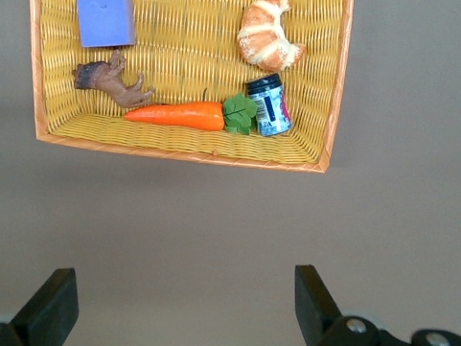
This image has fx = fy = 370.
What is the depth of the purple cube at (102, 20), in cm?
44.4
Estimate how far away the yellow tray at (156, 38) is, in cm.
45.6
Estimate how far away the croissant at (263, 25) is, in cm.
47.0
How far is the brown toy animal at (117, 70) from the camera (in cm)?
51.4
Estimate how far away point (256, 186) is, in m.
0.56
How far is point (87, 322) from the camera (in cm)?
60.6
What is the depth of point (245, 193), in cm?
56.3
